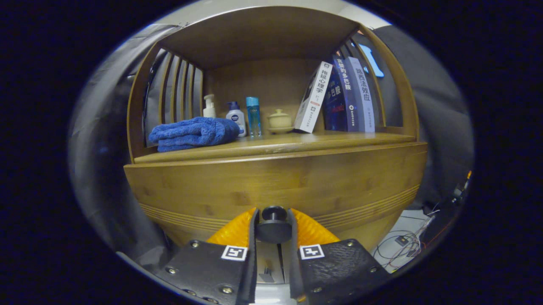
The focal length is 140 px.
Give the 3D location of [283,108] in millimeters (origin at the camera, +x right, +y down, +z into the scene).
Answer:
(34, -215, 489)

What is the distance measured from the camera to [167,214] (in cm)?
16.1

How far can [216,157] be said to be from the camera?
16.2cm

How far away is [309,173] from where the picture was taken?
14.6cm

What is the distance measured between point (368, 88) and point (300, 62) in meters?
0.342

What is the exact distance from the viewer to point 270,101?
483mm

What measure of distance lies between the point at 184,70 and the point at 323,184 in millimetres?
530

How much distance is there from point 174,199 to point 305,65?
64.6 cm

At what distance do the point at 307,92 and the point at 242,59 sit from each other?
1.048 ft

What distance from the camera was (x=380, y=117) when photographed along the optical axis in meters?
0.246

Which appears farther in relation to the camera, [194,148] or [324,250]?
[194,148]

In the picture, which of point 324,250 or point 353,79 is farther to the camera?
point 353,79

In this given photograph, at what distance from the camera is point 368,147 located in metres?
0.151

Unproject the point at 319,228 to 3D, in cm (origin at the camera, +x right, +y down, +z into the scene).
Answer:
(3.8, 6.8, 9.9)

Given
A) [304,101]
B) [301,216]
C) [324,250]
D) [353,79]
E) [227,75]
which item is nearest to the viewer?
[324,250]

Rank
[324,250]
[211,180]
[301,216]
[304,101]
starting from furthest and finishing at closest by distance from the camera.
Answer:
[304,101]
[211,180]
[301,216]
[324,250]

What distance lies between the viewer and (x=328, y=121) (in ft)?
1.430

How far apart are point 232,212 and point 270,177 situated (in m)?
0.072

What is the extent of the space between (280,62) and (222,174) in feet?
1.835

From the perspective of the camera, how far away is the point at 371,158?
145 mm

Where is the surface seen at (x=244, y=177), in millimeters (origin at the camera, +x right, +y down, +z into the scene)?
(-32, 24, 147)

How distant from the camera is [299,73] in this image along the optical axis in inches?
17.80

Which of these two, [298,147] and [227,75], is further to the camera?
[227,75]
